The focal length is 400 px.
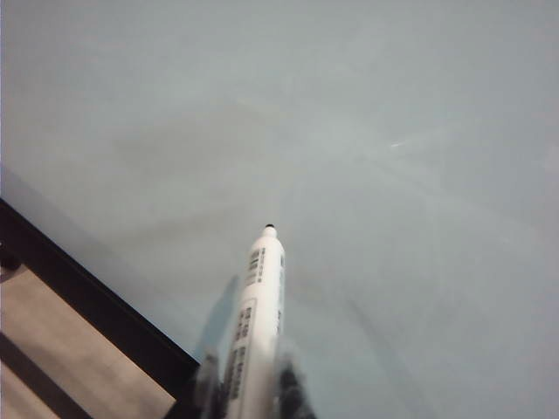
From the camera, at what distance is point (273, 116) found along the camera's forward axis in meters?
0.41

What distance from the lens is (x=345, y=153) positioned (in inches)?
15.64

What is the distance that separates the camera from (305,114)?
0.41m

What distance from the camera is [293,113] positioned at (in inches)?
16.38

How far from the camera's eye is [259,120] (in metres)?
0.41

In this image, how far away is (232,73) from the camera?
434 millimetres

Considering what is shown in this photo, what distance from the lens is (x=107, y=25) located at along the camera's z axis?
441 mm

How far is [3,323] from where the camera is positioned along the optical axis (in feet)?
1.41

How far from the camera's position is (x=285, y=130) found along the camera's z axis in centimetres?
40.6
